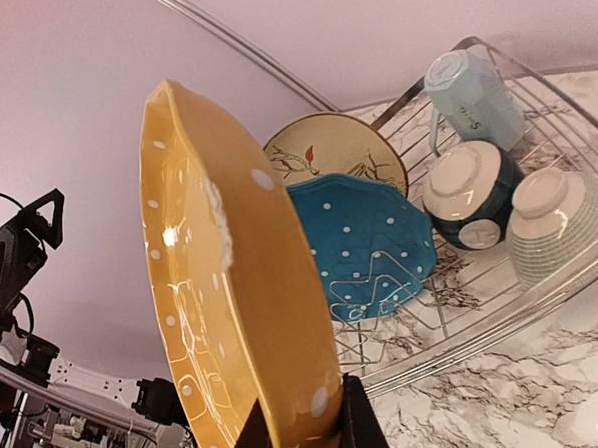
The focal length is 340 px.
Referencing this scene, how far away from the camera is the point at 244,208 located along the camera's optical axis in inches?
2.76

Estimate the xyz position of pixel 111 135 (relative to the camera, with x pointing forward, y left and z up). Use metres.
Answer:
(0.668, 0.414, 0.195)

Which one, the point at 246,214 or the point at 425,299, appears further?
the point at 425,299

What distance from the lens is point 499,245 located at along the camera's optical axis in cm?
32.0

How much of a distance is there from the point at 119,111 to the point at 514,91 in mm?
754

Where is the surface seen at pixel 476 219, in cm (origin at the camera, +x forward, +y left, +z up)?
(28.0, -15.9, 0.4)

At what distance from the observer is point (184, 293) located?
0.21 m

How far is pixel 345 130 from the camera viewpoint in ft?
1.30

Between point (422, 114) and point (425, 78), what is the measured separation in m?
0.23

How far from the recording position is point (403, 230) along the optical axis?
32.7 centimetres

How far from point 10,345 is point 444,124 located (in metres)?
0.80

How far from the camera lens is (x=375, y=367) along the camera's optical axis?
1.234ft

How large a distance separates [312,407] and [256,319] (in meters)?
0.02

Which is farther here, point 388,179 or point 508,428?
point 388,179

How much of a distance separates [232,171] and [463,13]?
18.37 inches

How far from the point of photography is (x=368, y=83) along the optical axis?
0.68 metres

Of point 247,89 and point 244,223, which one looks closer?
point 244,223

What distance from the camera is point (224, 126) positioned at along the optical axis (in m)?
0.09

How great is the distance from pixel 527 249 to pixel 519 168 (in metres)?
0.11

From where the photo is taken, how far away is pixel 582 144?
27.3 centimetres

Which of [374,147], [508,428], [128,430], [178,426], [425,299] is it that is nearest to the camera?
[508,428]

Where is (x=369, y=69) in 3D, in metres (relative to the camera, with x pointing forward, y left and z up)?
(0.629, -0.140, 0.306)

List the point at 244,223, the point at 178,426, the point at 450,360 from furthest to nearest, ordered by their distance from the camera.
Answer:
the point at 178,426
the point at 450,360
the point at 244,223
